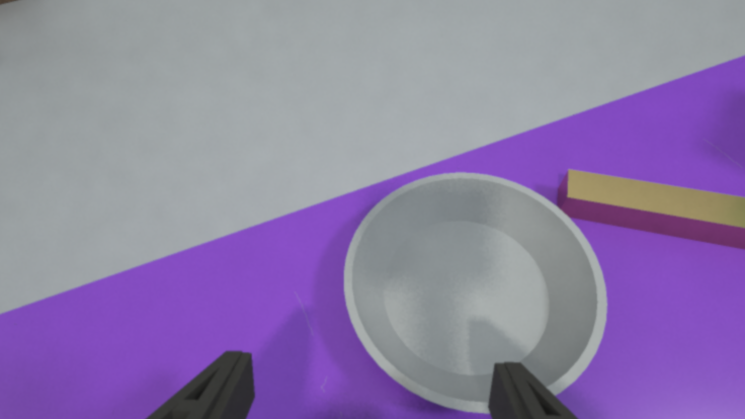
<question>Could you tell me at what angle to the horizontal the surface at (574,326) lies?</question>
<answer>56°</answer>
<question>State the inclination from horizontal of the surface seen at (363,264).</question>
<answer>58°</answer>
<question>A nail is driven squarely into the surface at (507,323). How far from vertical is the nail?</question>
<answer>0°</answer>
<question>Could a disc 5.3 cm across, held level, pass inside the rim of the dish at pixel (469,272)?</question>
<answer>yes</answer>
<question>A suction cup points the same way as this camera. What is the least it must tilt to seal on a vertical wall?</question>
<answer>57°</answer>
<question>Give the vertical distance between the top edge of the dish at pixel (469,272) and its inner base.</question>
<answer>1.6 cm</answer>
